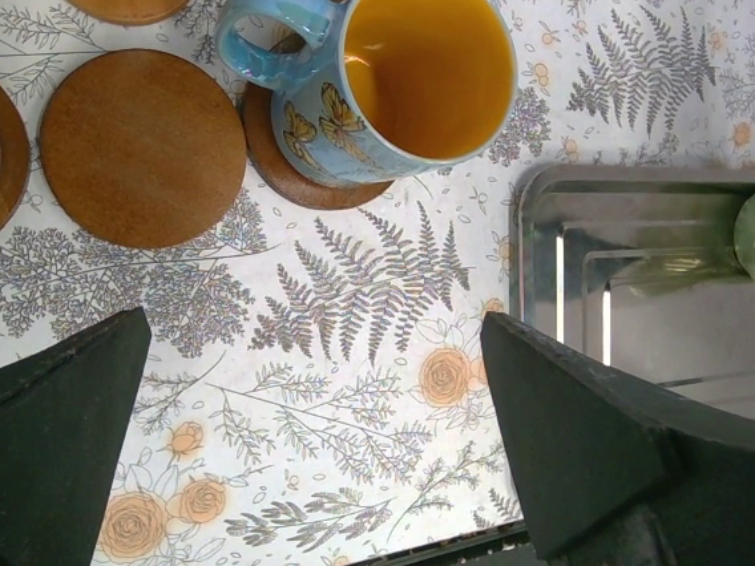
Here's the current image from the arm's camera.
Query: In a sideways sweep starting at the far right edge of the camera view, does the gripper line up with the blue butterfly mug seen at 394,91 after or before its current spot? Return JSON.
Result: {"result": "before"}
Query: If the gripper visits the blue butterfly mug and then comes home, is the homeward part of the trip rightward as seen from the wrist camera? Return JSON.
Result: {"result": "no"}
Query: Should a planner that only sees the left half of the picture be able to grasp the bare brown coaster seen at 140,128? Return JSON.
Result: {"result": "yes"}
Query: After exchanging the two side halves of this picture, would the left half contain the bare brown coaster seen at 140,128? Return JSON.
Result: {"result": "no"}
